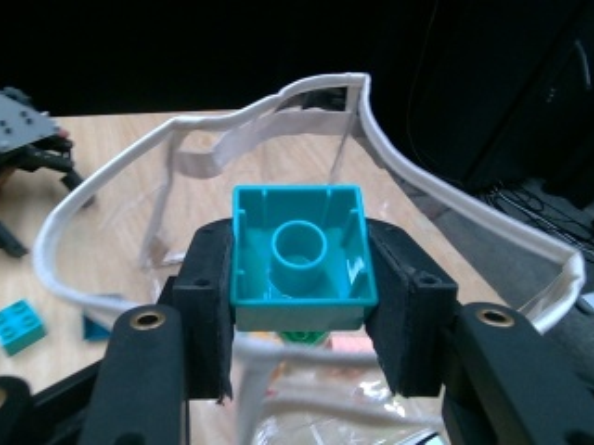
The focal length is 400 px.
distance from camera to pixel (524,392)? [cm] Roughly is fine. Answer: 6 cm.
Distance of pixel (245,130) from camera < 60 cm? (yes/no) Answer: Yes.
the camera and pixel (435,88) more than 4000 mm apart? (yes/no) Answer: No.
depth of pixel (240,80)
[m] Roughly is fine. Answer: 1.28 m.
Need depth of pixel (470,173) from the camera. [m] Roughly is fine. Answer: 1.66 m.
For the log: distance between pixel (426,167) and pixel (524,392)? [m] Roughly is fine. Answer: 1.80 m.
